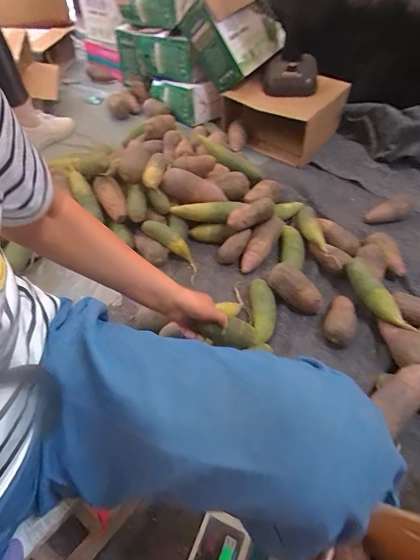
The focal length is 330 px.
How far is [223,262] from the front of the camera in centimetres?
90.5

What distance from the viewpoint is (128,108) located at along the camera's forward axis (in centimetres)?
146.9

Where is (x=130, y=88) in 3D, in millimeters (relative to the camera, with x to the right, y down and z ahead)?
(-355, -859, 1471)

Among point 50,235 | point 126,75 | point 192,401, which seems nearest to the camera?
point 192,401

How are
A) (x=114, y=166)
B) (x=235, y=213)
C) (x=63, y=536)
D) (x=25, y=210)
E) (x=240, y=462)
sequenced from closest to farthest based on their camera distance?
(x=240, y=462) → (x=25, y=210) → (x=63, y=536) → (x=235, y=213) → (x=114, y=166)

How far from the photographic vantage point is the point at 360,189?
46.00 inches

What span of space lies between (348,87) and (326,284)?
88.1cm

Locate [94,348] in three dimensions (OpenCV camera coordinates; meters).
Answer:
(-0.101, 0.060, 0.287)

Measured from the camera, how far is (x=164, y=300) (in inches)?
19.20

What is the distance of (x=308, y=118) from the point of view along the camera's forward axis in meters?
1.103

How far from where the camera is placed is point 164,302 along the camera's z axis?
0.492 metres

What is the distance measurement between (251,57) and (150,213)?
2.655ft

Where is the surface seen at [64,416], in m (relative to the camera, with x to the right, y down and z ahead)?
(-0.131, 0.123, 0.296)

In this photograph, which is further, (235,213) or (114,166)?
(114,166)

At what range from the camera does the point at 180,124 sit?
1374 mm

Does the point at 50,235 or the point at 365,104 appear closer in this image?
the point at 50,235

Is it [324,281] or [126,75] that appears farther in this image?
[126,75]

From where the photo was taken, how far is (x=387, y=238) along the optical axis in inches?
35.06

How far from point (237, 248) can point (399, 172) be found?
770 mm

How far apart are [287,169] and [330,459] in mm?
1154

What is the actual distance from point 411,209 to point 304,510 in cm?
113.2

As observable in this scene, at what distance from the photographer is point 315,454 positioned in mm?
182

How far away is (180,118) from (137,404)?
1375 millimetres
